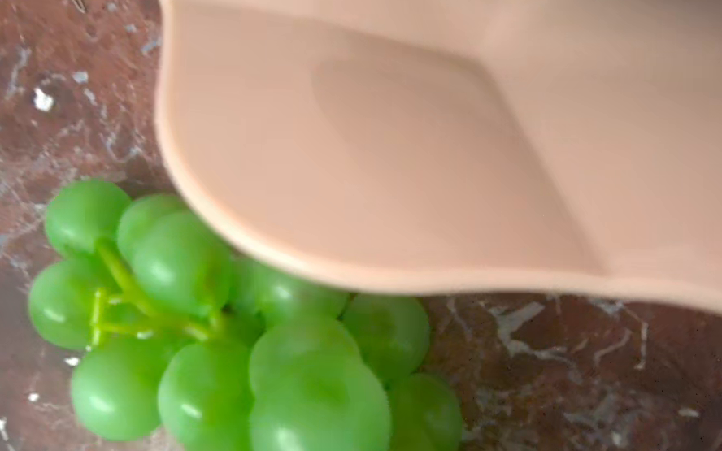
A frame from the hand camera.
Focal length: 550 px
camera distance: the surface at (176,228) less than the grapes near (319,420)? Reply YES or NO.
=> NO
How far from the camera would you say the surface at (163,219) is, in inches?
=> It's roughly 4.6 in from the lens.
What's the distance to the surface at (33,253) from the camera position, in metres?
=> It's 0.153 m away.
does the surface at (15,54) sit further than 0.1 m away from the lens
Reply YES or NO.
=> YES
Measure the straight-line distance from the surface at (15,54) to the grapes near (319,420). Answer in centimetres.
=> My estimate is 14.2 cm.
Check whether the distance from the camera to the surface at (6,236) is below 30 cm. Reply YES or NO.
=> YES
